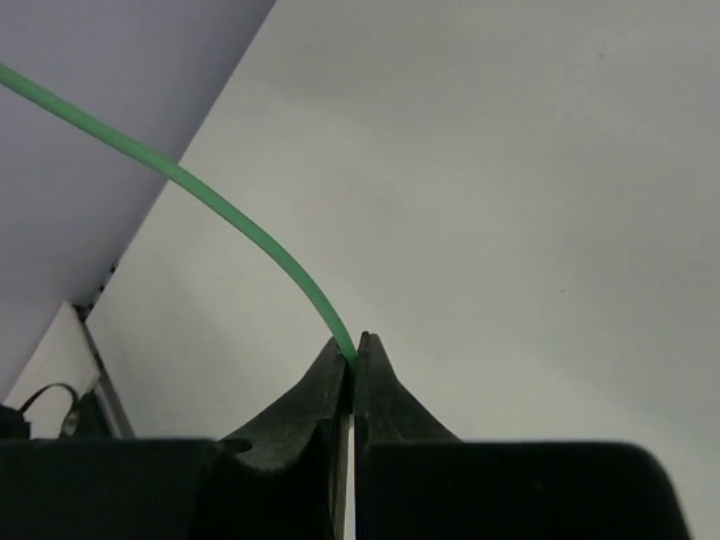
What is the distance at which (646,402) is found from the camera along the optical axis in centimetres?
23.5

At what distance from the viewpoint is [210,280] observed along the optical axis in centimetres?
51.0

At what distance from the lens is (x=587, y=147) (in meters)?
0.301

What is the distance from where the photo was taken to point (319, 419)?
3.39 inches

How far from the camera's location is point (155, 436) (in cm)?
47.9

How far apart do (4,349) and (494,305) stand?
2.258 ft

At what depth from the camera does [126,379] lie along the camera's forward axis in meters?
0.549

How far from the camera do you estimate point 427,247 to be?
0.352m

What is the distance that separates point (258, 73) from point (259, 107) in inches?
2.28

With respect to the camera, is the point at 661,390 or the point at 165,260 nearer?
the point at 661,390

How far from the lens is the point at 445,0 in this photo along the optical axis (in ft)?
1.411

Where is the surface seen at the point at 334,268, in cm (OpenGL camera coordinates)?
(-1.9, 0.1, -40.3)

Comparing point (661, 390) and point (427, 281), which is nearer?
point (661, 390)

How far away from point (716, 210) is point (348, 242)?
241 mm

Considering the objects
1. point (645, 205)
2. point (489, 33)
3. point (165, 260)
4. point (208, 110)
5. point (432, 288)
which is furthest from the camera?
point (208, 110)

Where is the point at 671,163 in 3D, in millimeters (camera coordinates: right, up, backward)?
(163, 56, -267)

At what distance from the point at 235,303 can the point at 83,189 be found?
13.27 inches
